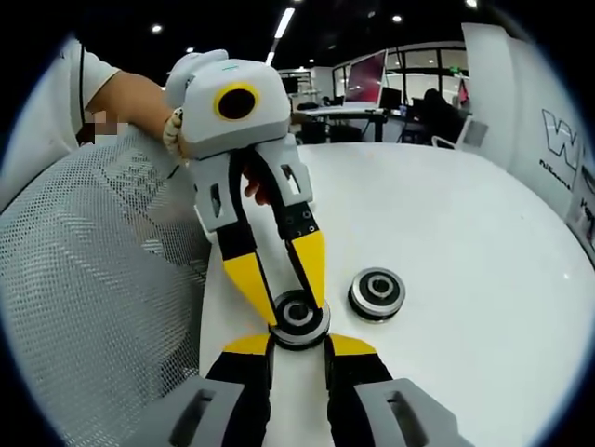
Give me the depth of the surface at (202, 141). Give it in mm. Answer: 107 millimetres.
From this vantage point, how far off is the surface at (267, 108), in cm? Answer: 10.6 centimetres.
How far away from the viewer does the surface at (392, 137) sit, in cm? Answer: 166.1 centimetres.
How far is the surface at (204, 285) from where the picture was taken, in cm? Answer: 19.1 centimetres.
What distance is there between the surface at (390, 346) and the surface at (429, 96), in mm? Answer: 2189 millimetres.
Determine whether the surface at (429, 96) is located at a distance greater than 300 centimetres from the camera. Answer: No.
